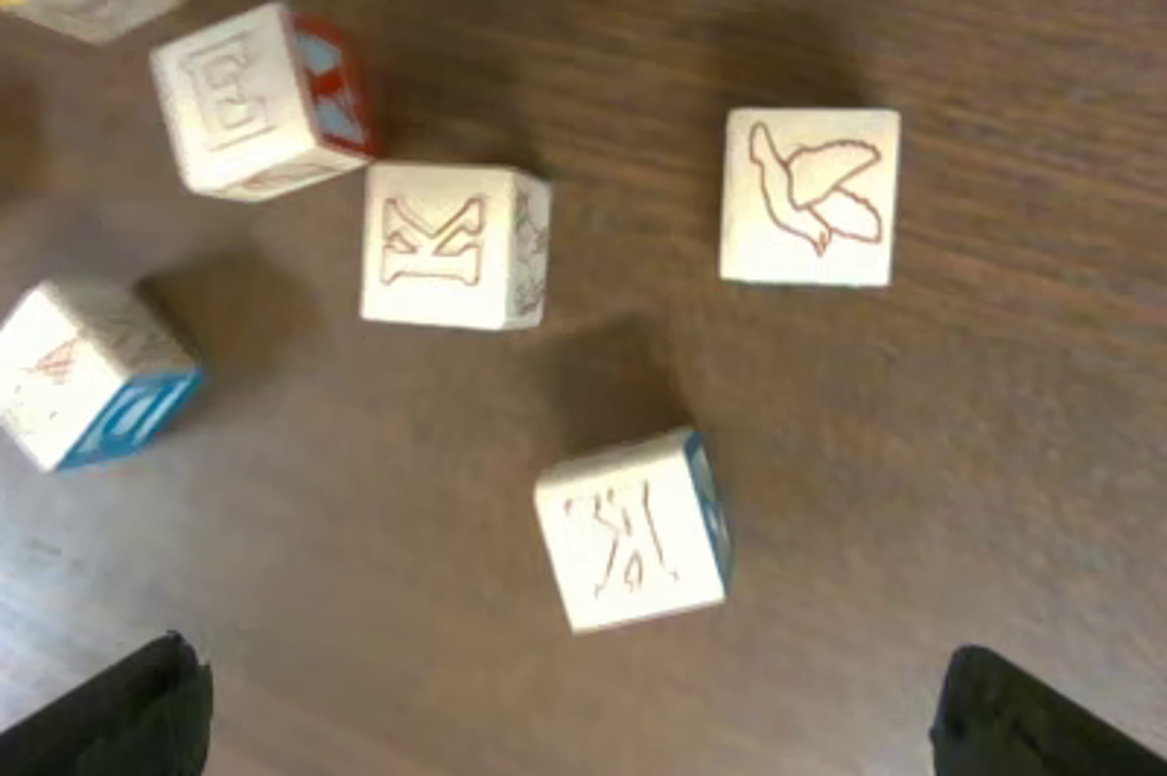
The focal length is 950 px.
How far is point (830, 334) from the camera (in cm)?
19.7
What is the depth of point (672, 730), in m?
0.208
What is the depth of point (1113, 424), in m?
0.185
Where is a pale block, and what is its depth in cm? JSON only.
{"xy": [453, 252], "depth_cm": 18.2}
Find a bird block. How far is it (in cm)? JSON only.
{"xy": [812, 158], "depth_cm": 16.6}
